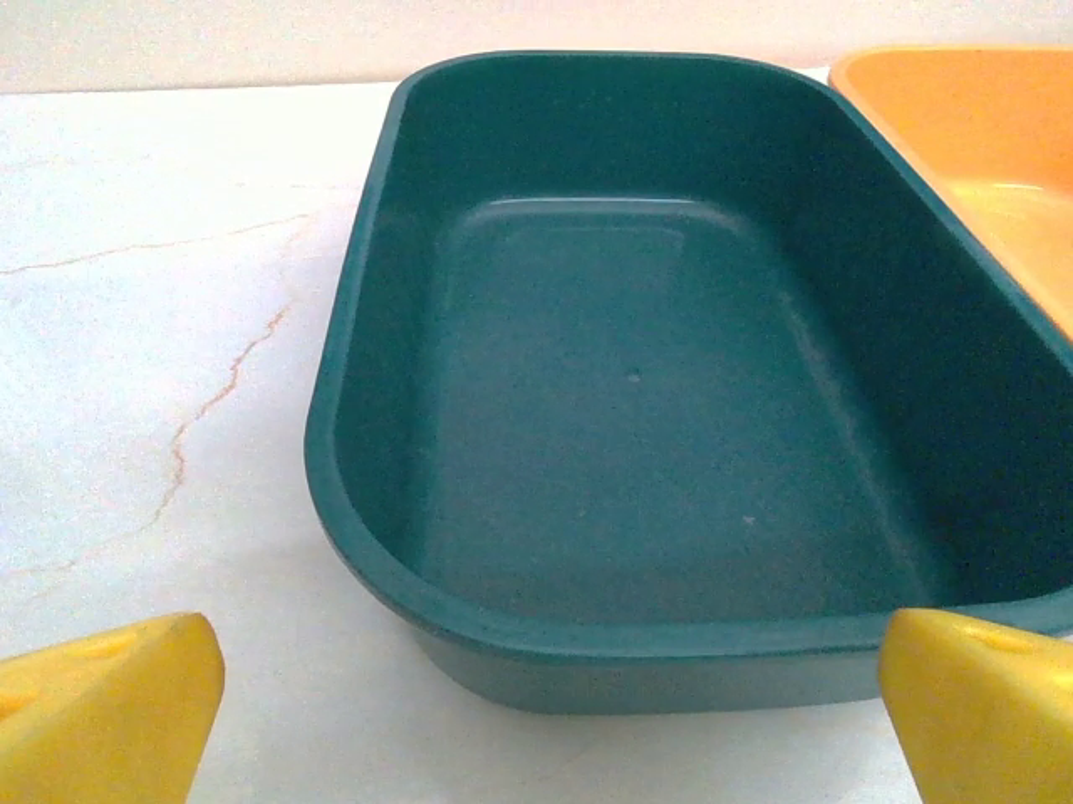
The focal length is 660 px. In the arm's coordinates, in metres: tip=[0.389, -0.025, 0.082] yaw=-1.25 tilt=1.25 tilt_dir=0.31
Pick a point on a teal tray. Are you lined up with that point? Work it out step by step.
Teal tray: pixel (683, 397)
Spot straight below the gripper: (548, 652)
Gap right in the picture ≈ 0.048 m
Gap up in the picture ≈ 0.115 m
Picture right, in the arm's axes = (cos(yaw), sin(yaw)) = (cos(-1.25), sin(-1.25)) = (0.315, -0.949)
Picture up, in the arm's axes = (-sin(yaw), cos(yaw)) = (0.949, 0.315)
Move = gap right × picture right + gap up × picture up = 0.048 × (0.315, -0.949) + 0.115 × (0.949, 0.315) = (0.124, -0.009) m
Goal = tip + move = (0.389, -0.025) + (0.124, -0.009) = (0.513, -0.034) m
Length of the move = √(0.124² + (-0.009)²) = 0.124 m
Lined up (within 0.02 m)? 0.124 ≥ 0.02, so no
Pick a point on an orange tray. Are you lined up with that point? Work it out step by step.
Orange tray: pixel (978, 118)
Spot straight below the gripper: (548, 652)
Gap right in the picture ≈ 0.201 m
Gap up in the picture ≈ 0.262 m
Picture right, in the arm's axes = (cos(yaw), sin(yaw)) = (cos(-1.25), sin(-1.25)) = (0.315, -0.949)
Picture up, in the arm's axes = (-sin(yaw), cos(yaw)) = (0.949, 0.315)
Move = gap right × picture right + gap up × picture up = 0.201 × (0.315, -0.949) + 0.262 × (0.949, 0.315) = (0.312, -0.108) m
Goal = tip + move = (0.389, -0.025) + (0.312, -0.108) = (0.701, -0.133) m
Length of the move = √(0.312² + (-0.108)²) = 0.330 m
Lined up (within 0.02 m)? 0.330 ≥ 0.02, so no
